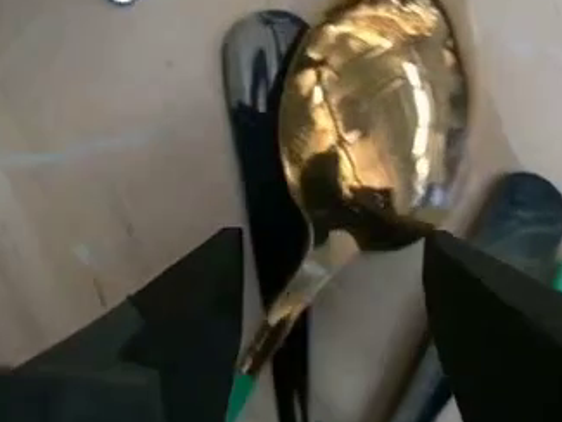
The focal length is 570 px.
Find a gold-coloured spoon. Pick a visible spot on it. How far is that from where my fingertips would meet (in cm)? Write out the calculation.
Where the fingertips would meet: pixel (338, 255), depth ≈ 10.9 cm
Gold-coloured spoon: pixel (374, 106), depth ≈ 9.6 cm
Ahead = object depth − fingertip depth = 9.6 − 10.9 = -1.3 cm
Right of the fingertips ≈ 0.5 cm
Down from the fingertips ≈ -2.7 cm
Distance = √(ahead² + right² + down²) = √((-1.3)² + 0.5² + (-2.7)²) = 3.0 cm
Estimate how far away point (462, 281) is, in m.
0.09
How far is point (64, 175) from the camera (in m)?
0.11
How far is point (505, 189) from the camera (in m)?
0.12
